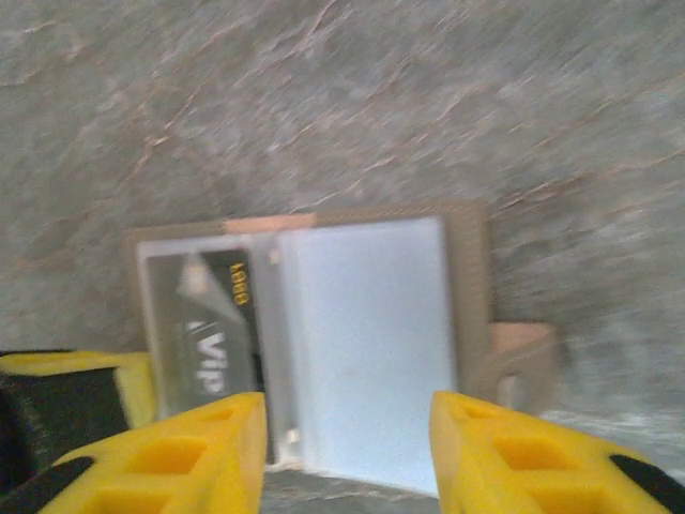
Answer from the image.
If the camera were rotated 180 degrees about its viewing axis, would the card seen at (x=209, y=332) appear to the right of the gripper?
Yes
If the camera wanted to lean toward the snap strap seen at (x=524, y=353), which way would it lean, left or right?
Right
To tow the card seen at (x=209, y=332) toward the nearer side edge of the picture, do you pull it right?
No
If the left and right halves of the photo were swapped, would the snap strap seen at (x=524, y=353) end up in the right half?
No
